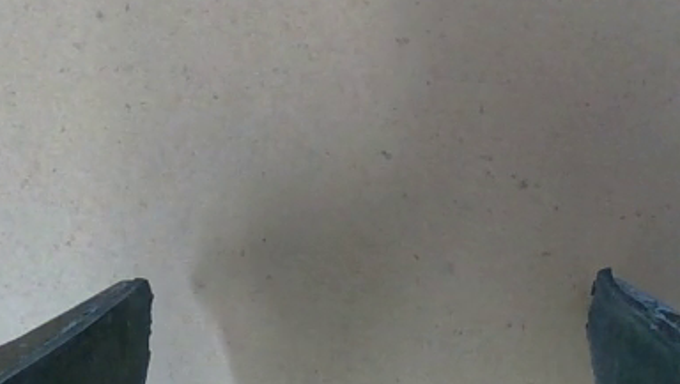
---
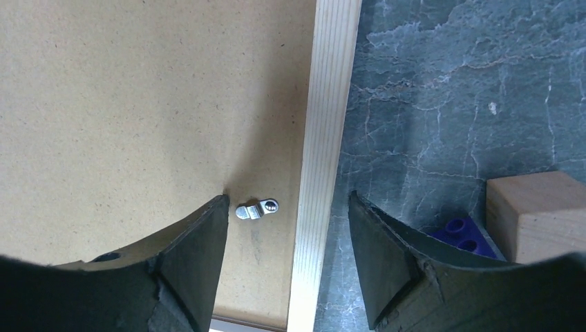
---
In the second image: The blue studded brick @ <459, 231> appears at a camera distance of 13.6 centimetres.
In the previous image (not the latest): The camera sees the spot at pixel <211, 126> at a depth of 17.2 centimetres.
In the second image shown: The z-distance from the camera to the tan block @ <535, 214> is 11.0 centimetres.
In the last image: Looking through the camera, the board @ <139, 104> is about 14.3 centimetres away.
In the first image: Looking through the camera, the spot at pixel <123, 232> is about 17.6 centimetres away.
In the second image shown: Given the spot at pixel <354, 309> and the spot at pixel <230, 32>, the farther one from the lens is the spot at pixel <354, 309>.
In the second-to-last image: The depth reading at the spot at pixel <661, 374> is 10.8 centimetres.
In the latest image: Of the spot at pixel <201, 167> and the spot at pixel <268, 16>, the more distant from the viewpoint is the spot at pixel <201, 167>.
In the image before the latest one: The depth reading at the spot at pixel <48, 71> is 17.9 centimetres.
